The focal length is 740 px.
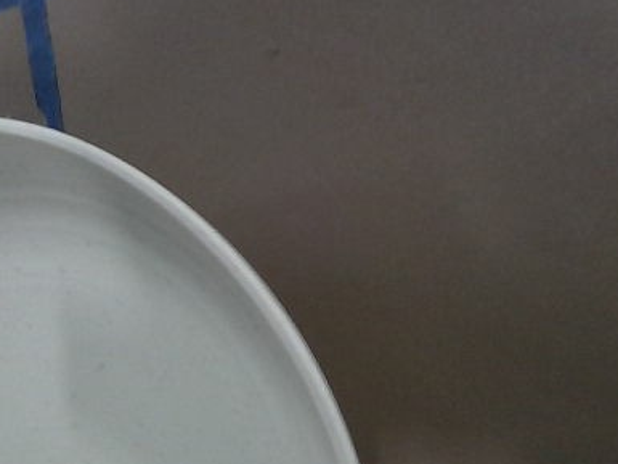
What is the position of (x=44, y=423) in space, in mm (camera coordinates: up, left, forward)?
(-51, 70, 200)

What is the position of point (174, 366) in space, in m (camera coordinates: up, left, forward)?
(-0.033, 0.033, 0.184)

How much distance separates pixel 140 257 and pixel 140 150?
0.057m

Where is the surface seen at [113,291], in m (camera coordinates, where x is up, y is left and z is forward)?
(-0.015, 0.049, 0.187)

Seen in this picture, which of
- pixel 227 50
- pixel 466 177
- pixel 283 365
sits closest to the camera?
pixel 283 365

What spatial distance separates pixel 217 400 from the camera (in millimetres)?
181

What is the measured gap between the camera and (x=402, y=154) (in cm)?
20.3

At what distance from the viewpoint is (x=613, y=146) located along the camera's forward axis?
0.606 ft

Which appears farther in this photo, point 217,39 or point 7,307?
point 217,39

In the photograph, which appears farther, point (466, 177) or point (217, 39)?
point (217, 39)

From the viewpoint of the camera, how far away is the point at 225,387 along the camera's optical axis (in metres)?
0.180

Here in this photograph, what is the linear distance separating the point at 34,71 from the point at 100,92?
1.05 inches

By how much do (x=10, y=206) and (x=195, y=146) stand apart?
2.26 inches

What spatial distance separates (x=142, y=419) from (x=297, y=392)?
42 mm

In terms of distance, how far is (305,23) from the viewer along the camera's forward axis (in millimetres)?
210

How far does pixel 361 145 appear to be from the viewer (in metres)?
0.206

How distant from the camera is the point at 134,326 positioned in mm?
186

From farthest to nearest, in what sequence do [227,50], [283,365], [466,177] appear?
[227,50], [466,177], [283,365]

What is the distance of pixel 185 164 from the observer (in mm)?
224

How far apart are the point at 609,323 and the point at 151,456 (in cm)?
11.9

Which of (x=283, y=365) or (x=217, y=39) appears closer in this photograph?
(x=283, y=365)

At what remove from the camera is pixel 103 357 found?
19.0cm

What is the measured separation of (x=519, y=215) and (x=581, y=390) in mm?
47
